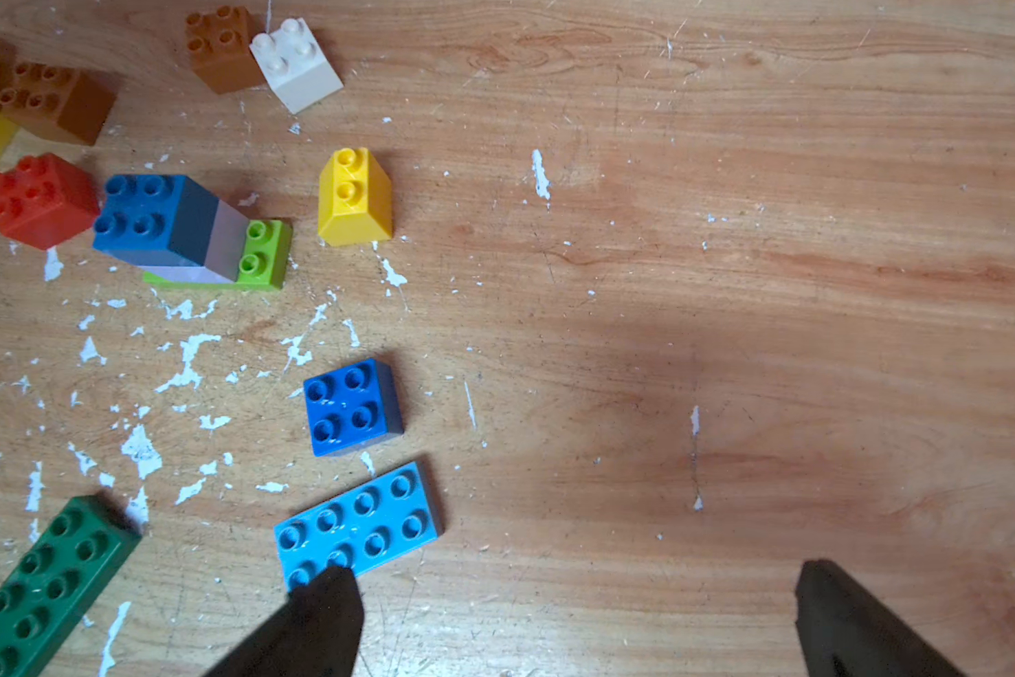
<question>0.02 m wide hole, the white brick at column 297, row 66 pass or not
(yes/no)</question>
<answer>No</answer>
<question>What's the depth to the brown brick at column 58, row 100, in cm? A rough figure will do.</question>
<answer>~24 cm</answer>
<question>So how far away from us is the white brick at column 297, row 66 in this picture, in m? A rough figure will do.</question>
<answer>~0.24 m</answer>
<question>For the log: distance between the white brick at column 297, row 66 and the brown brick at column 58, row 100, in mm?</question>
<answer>~125 mm</answer>
